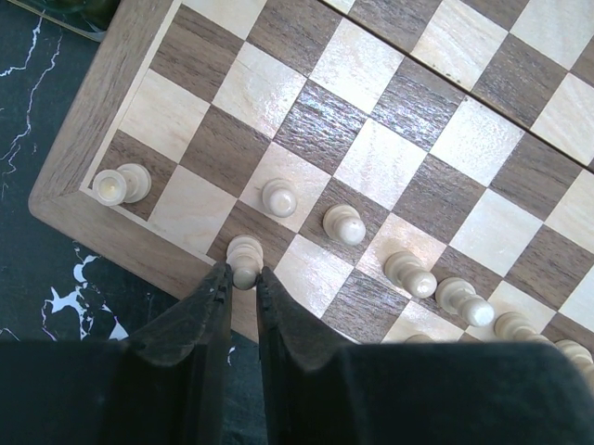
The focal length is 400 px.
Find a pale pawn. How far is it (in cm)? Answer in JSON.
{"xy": [407, 273], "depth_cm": 16.2}
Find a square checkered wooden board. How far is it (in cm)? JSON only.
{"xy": [274, 95], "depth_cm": 17.1}
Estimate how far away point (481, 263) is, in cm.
18.0
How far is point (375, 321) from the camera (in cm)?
18.6
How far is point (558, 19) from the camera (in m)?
0.162
